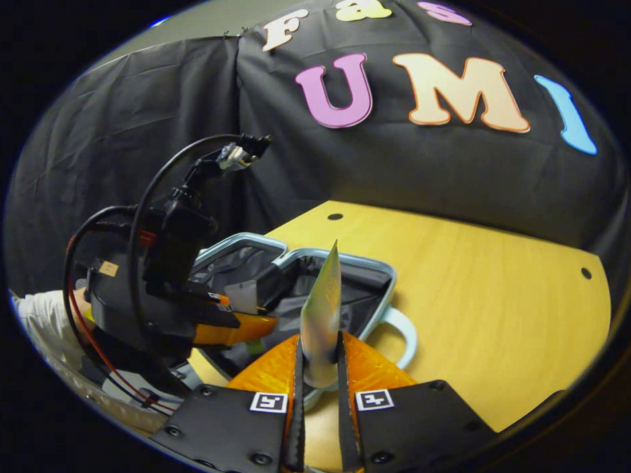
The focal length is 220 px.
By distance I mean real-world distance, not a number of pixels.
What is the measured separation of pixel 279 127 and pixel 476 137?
706 millimetres

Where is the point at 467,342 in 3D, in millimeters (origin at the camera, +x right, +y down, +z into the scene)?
(244, 193, 236)

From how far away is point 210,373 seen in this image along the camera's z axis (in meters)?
0.269

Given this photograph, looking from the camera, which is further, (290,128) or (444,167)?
(290,128)

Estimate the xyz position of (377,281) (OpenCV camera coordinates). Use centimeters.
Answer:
(11.1, 9.2, 36.4)

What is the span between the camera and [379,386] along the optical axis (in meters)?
0.069

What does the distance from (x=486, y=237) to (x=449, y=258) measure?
0.612 feet

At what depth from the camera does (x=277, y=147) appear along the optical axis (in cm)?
80.4

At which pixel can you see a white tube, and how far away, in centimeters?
[321, 309], 10.4 centimeters

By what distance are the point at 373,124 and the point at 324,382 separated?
691mm

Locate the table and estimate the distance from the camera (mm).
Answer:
(492, 316), 258 mm

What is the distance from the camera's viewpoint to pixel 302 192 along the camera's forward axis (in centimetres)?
86.8

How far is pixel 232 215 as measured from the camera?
2.965 ft

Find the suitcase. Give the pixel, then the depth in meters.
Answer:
(364,286), 0.385 meters

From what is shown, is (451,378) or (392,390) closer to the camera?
(392,390)

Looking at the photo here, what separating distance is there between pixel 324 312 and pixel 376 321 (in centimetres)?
20.1

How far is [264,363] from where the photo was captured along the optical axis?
9.3 centimetres

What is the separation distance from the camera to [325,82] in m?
0.536

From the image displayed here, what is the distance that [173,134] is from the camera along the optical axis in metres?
0.595

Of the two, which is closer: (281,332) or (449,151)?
(281,332)
